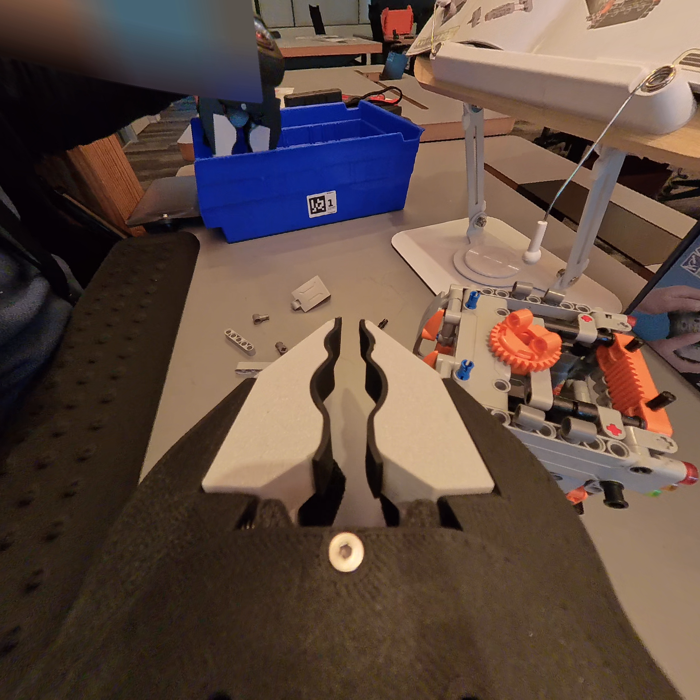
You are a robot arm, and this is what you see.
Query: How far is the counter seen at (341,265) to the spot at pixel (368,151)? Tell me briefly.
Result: My estimate is 0.147 metres.
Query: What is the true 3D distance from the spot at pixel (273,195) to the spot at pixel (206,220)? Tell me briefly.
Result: About 0.087 metres.
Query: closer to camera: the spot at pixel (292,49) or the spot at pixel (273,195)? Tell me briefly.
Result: It's the spot at pixel (273,195).
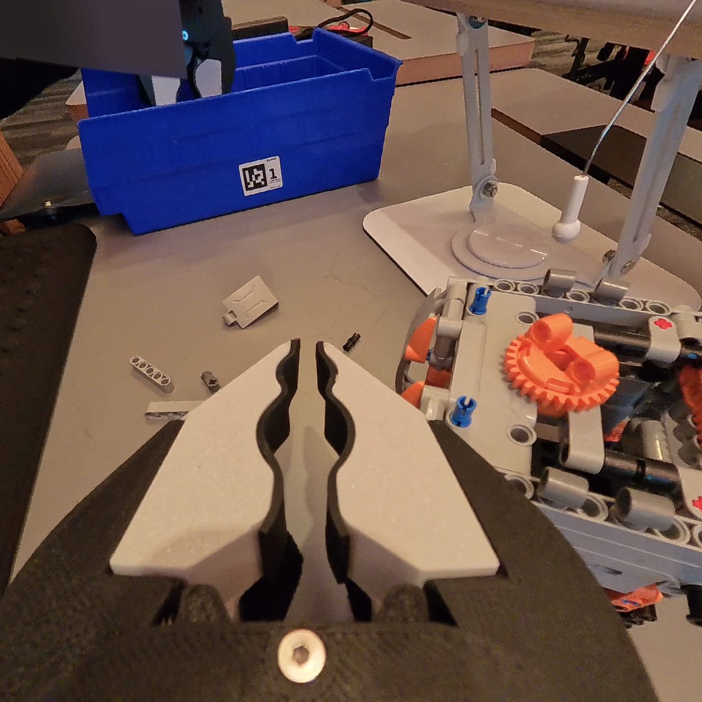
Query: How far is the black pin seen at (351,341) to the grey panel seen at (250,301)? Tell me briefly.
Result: My estimate is 0.082 metres.
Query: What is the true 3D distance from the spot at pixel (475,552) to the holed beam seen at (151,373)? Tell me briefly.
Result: About 0.235 metres.
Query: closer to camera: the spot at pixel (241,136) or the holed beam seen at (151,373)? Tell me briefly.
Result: It's the holed beam seen at (151,373).
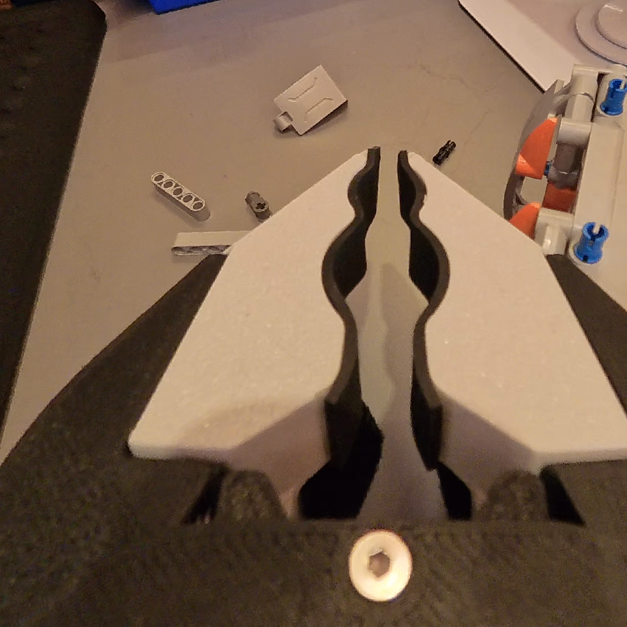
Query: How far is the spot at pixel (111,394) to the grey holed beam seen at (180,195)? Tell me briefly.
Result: My estimate is 0.200 metres.
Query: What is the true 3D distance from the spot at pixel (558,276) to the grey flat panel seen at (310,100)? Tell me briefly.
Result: About 0.222 metres.
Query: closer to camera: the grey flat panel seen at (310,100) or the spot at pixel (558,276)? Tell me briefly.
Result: It's the spot at pixel (558,276).
